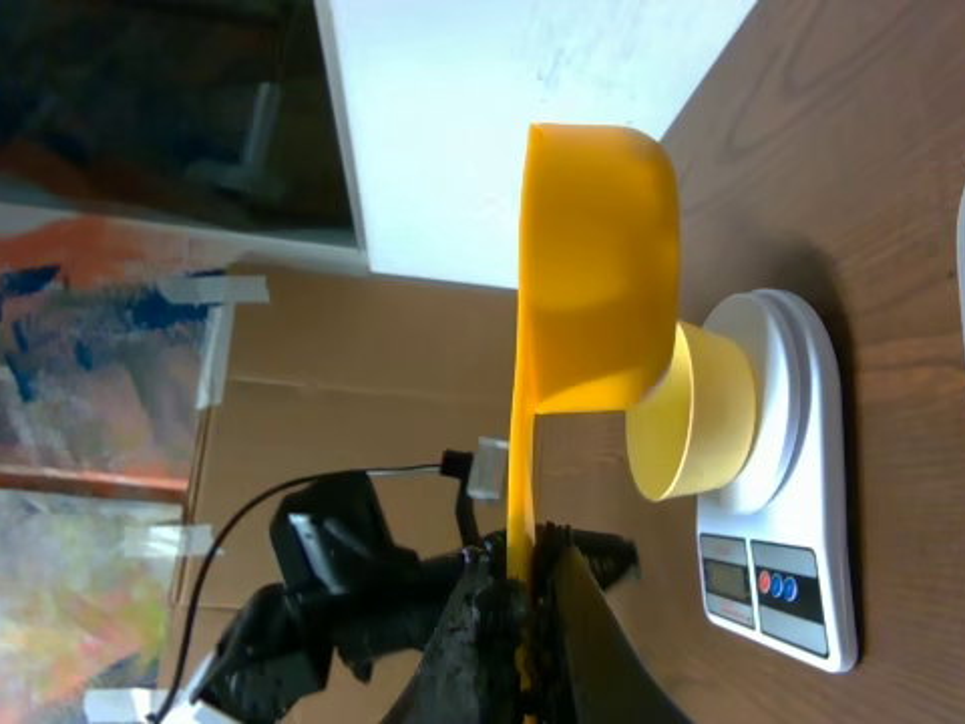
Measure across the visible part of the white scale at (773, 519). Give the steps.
Real span ~ 21.0 cm
Edges: (757, 292), (781, 649)
Apparent span = sqrt((781 - 757)**2 + (649 - 292)**2) = 358 px
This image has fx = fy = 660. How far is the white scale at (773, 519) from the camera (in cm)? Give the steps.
Depth = focal length * real span / apparent span = 660 * 21.0 / 358 = 38.7 cm
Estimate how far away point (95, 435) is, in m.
1.108
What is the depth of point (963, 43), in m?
0.305
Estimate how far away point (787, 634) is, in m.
0.369
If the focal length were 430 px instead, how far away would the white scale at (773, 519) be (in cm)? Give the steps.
Depth = focal length * real span / apparent span = 430 * 21.0 / 358 = 25.2 cm
